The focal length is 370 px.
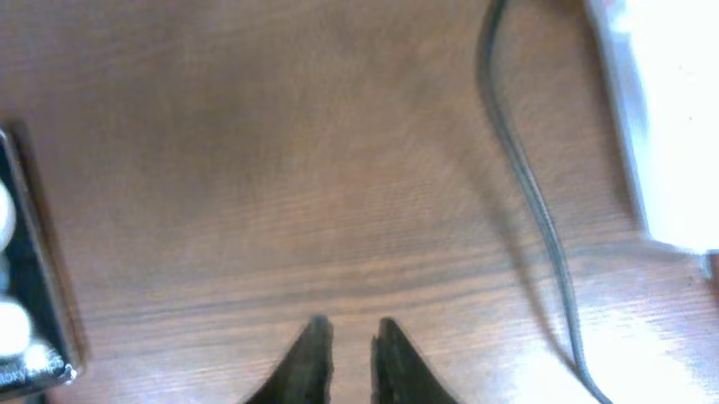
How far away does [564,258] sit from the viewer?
0.19m

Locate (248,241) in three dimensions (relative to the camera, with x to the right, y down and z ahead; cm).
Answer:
(-6.2, 2.4, 21.0)

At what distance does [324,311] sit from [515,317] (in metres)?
0.10

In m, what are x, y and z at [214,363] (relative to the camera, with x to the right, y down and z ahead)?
(-0.084, 0.096, 0.213)

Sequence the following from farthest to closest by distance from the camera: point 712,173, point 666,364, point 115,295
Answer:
point 115,295 > point 666,364 > point 712,173

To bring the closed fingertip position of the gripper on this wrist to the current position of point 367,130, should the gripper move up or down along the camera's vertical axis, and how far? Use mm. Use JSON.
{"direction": "up", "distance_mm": 74}

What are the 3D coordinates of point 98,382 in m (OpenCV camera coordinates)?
(-0.160, 0.112, 0.223)

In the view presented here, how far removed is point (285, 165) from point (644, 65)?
0.18 meters

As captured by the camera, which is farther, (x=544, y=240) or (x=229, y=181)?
(x=229, y=181)

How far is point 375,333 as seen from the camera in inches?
7.92

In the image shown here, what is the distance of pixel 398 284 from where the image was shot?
0.654ft

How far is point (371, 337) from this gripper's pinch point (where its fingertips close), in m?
0.11

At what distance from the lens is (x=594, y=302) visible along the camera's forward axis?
0.611 feet

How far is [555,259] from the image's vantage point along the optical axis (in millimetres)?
189

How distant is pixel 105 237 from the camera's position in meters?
0.22

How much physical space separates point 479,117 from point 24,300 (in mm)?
291

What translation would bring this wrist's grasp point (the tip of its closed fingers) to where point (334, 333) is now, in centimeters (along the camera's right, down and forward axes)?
(-1.2, 4.0, 10.9)

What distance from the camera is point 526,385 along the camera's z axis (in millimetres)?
191

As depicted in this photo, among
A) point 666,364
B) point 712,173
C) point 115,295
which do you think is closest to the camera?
point 712,173

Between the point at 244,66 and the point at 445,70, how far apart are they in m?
0.11

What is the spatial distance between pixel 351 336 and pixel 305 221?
6.9 cm

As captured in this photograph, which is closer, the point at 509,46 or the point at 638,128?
the point at 638,128

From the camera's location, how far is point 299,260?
20.7 cm

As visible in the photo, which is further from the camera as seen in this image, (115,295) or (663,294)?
(115,295)

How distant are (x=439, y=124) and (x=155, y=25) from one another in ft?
0.59

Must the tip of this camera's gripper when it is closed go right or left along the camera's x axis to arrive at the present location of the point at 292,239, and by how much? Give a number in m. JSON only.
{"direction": "left", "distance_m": 0.036}

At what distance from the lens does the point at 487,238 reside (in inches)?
7.61
